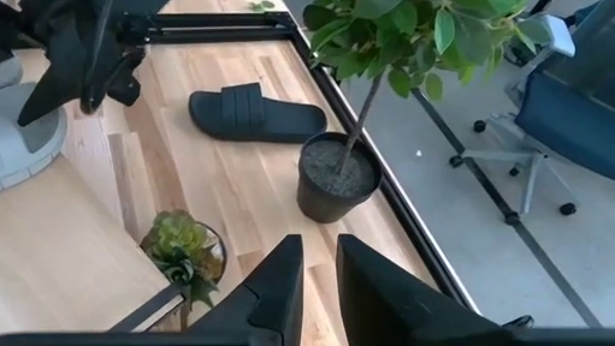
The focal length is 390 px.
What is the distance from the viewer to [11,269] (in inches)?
13.02

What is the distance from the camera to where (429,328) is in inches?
2.31

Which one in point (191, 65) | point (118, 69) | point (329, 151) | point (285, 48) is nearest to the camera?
point (118, 69)

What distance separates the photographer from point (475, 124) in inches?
102.38

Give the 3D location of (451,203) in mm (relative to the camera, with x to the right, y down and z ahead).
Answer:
(765, 165, 2113)

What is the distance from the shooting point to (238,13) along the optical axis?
2.971 feet

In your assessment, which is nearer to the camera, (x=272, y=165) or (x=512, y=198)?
(x=272, y=165)

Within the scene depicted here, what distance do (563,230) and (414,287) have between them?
2589 millimetres

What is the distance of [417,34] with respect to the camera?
0.319m

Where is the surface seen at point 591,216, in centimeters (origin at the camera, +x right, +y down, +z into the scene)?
(167.3, 26.1, 236.9)

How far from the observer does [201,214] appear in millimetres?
578

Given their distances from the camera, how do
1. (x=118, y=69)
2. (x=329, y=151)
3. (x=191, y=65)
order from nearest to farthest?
(x=118, y=69) → (x=329, y=151) → (x=191, y=65)

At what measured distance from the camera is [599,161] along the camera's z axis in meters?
1.818

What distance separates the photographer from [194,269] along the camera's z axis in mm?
419

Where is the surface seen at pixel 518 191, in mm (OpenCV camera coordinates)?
(1219, 110, 2319)

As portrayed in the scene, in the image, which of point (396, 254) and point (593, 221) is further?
point (593, 221)

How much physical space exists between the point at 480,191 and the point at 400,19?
2128mm

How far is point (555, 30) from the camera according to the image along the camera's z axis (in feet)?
5.835

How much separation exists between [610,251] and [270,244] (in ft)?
7.931

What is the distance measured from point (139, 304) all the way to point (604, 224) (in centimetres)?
277.6

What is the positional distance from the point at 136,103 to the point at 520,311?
188.1 cm

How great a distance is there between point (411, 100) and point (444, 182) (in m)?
0.663

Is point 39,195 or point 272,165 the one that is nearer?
point 39,195
